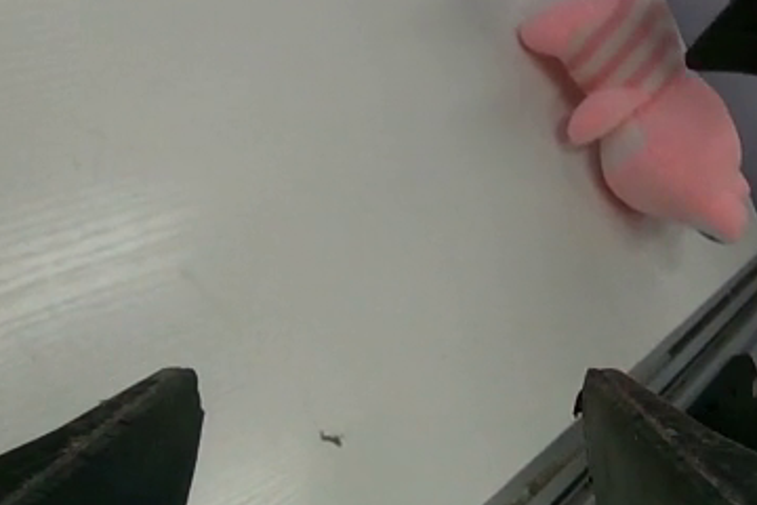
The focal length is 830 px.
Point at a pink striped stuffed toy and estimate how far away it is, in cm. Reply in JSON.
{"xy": [665, 133], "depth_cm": 51.8}
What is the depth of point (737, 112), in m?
0.768
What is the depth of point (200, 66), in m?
0.361
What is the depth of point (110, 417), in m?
0.115
